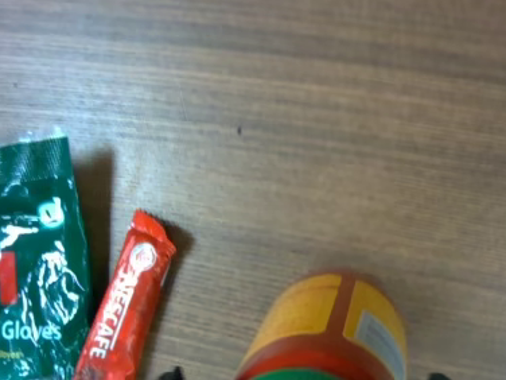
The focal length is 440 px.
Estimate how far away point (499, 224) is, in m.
0.22
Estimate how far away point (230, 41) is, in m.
0.24
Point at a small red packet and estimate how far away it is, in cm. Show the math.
Pixel: (106, 371)
Edges: (90, 332), (142, 350)
Span in pixels = sqrt((142 - 90)^2 + (350 - 332)^2) = 55 px
True span: about 2.8 cm
Depth = focal length * true span / span in pixels = 440 * 2.8 / 55 = 22.4 cm
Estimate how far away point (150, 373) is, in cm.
24.3
